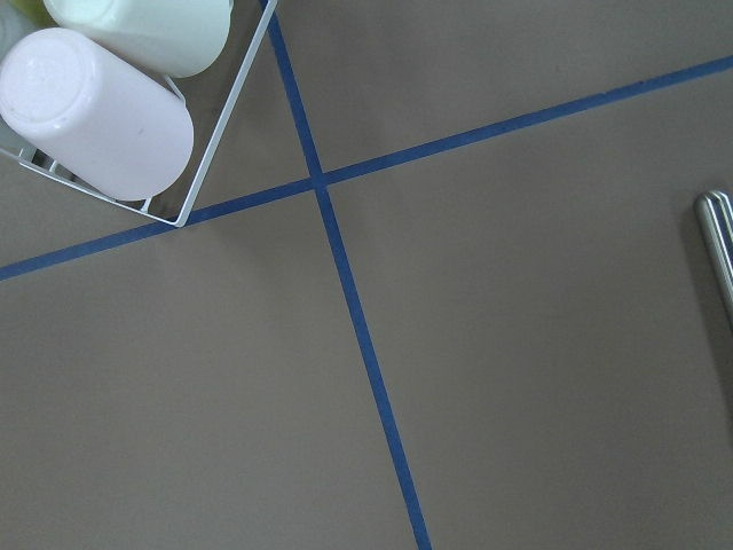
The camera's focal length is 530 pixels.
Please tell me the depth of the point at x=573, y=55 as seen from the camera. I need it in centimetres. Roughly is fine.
approximately 42 centimetres
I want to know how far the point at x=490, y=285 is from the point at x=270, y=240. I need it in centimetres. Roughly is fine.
approximately 17 centimetres
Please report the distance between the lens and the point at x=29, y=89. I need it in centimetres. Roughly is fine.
approximately 25 centimetres
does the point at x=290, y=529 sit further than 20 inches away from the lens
no
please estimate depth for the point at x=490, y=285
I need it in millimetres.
approximately 410 millimetres
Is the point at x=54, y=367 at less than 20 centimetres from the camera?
no
